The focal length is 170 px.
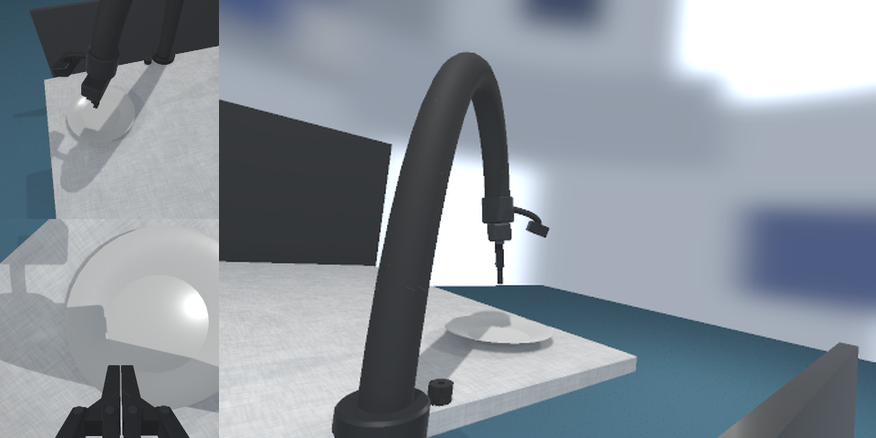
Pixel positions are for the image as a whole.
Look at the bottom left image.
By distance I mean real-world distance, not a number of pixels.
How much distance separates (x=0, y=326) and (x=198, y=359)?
0.26 meters

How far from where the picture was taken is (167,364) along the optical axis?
219 mm

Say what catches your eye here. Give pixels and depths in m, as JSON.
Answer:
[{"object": "plate", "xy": [164, 313], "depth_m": 0.203}]

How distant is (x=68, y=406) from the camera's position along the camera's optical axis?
0.847ft

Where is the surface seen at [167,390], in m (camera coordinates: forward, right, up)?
(0.220, 0.075, -0.080)

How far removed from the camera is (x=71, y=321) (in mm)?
204

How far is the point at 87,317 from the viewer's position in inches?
8.11

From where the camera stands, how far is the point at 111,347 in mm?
221

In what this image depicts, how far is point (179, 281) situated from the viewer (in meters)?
0.19

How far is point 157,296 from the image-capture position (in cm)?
19.8

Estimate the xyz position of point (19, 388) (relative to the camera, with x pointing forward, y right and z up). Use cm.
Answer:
(25.9, -13.1, -8.7)

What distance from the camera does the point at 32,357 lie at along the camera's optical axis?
9.55 inches
